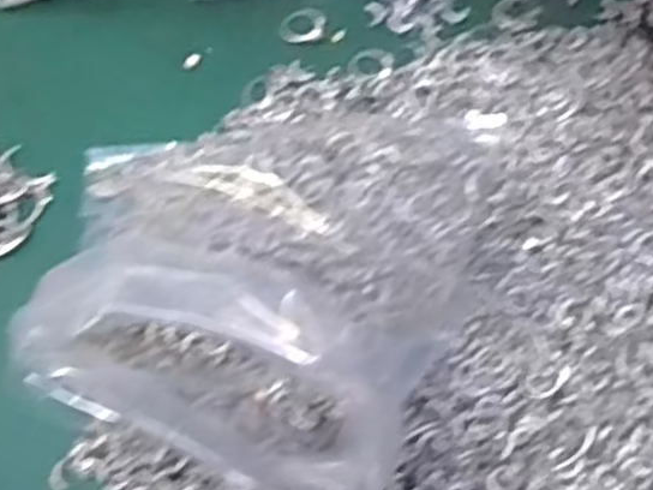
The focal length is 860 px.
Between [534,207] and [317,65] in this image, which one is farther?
[317,65]

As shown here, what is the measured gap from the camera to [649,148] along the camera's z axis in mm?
461

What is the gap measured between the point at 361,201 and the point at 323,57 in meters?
0.126

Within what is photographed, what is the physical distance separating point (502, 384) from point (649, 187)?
0.458 feet

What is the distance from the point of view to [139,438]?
1.300 ft

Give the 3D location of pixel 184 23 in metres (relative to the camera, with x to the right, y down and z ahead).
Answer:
(-0.083, -0.128, 0.502)

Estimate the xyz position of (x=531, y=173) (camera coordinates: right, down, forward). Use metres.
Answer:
(0.104, -0.036, 0.446)

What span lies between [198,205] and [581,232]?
190 mm

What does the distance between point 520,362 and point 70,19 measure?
316 millimetres

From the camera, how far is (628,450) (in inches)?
15.54

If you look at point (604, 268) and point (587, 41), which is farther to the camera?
point (587, 41)

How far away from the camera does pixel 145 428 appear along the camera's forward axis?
0.397 metres

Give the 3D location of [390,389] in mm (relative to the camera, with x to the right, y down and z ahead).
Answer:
(30, 68, 401)

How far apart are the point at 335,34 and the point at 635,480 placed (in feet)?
0.934

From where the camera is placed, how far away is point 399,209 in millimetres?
403

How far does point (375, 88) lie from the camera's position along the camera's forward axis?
477 mm

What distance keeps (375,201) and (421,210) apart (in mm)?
23

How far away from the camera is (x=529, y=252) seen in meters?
0.429

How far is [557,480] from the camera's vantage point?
397mm

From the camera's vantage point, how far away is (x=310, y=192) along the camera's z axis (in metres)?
0.407
